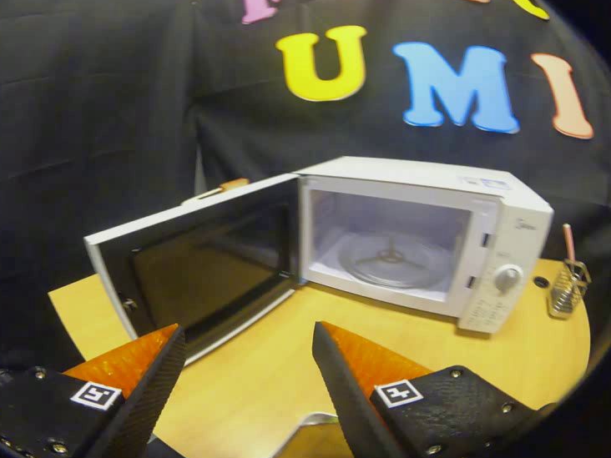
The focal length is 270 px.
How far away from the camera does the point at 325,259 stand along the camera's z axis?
53.7 cm

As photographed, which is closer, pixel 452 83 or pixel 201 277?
pixel 201 277

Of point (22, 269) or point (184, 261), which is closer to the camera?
point (184, 261)

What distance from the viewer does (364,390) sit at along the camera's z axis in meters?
0.082

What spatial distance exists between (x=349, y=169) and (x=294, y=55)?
0.630 meters

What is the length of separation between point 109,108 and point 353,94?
87.6 centimetres

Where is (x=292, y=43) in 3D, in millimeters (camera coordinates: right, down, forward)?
(-3, -735, 745)

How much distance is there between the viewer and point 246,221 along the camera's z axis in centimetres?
35.5

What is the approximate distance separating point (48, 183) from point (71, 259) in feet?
1.139

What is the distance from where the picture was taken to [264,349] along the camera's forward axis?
363 mm

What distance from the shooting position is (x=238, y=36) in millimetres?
820

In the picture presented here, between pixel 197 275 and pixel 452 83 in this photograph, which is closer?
pixel 197 275

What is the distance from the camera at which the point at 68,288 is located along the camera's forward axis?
445 millimetres

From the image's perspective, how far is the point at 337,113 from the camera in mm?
783

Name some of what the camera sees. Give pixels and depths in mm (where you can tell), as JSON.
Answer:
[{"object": "glass turntable", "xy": [392, 256]}, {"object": "white microwave", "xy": [502, 244]}, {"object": "small wire holder", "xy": [568, 289]}, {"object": "wooden table", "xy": [259, 385], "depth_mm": 291}]

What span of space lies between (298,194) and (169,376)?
376mm

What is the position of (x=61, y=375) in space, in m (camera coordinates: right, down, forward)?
(-0.080, 0.062, 0.052)

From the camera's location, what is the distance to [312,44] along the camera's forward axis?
0.718 metres
